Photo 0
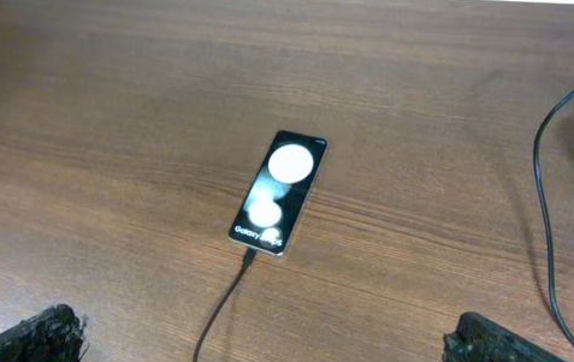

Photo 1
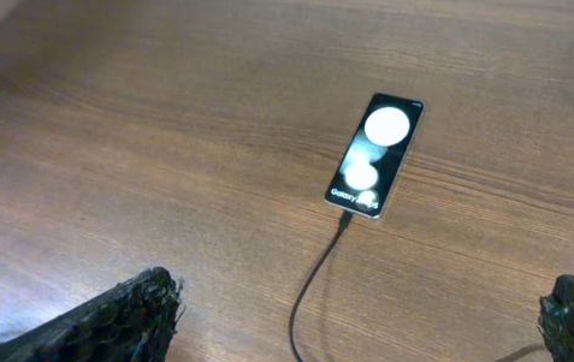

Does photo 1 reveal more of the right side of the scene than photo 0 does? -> No.
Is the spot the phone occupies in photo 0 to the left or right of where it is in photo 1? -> Left.
